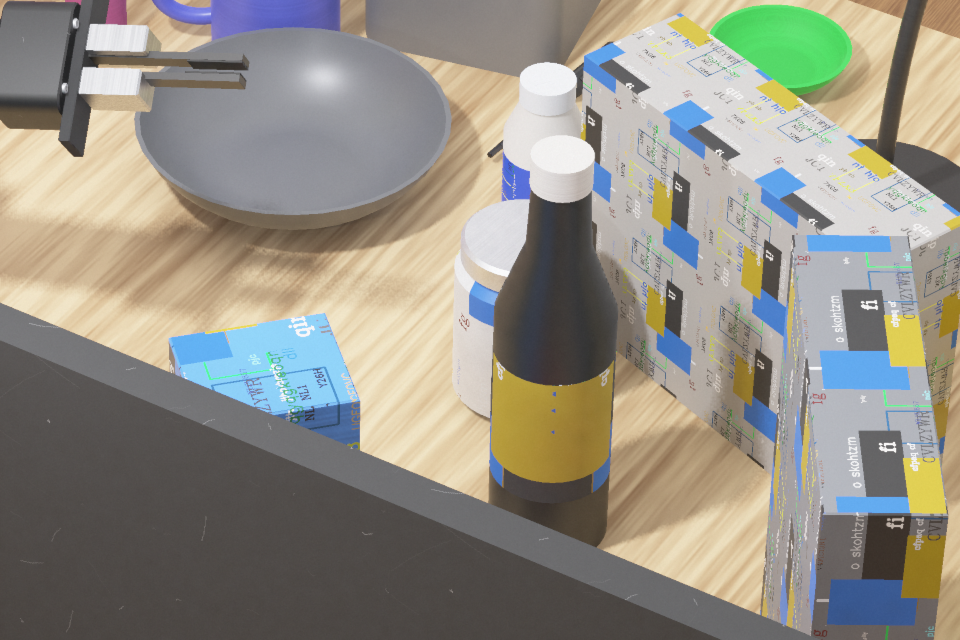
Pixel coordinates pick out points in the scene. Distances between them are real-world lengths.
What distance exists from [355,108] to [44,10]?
0.337m

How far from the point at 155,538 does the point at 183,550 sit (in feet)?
0.046

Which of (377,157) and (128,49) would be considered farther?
(377,157)

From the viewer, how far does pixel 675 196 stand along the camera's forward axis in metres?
2.135

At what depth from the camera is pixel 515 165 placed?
2.254m

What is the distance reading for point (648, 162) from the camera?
2143 mm

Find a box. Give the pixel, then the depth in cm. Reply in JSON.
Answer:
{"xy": [854, 450], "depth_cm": 180.7}

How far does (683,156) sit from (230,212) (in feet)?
0.924

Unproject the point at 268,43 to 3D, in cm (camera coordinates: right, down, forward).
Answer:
(-11.9, -15.6, 239.1)

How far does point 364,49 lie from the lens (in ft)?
7.828

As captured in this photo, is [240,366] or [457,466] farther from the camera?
[457,466]

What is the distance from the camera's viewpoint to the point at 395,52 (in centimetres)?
237.7

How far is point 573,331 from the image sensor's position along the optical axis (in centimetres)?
202.0

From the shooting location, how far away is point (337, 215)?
226.8 cm

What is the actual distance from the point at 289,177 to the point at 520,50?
16.6 centimetres

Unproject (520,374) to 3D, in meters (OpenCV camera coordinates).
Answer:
(0.019, 0.026, 2.038)

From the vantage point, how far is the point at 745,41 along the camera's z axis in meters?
2.450

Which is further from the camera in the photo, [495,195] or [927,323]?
[495,195]
